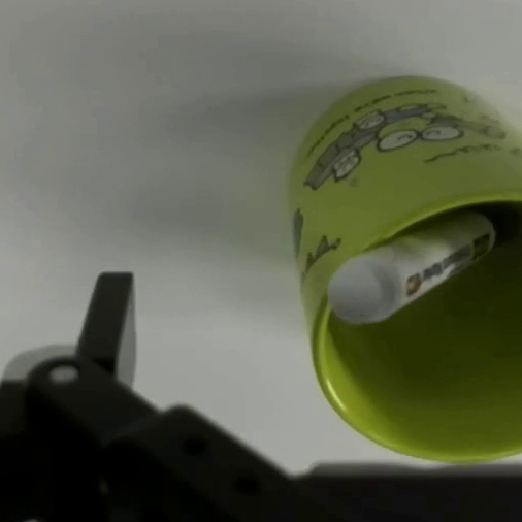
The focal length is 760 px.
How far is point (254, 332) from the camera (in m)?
0.311
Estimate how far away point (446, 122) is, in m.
0.218
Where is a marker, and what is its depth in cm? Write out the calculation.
Pixel: (414, 266)
Endpoints: (397, 238), (423, 294)
Span in the image = √((423 − 397)² + (294 − 238)²) = 62 px
True span ≈ 1.5 cm
Distance = focal length × true span ÷ span in the image = 760 × 1.5 ÷ 62 = 18.4 cm
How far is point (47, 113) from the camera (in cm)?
27.0
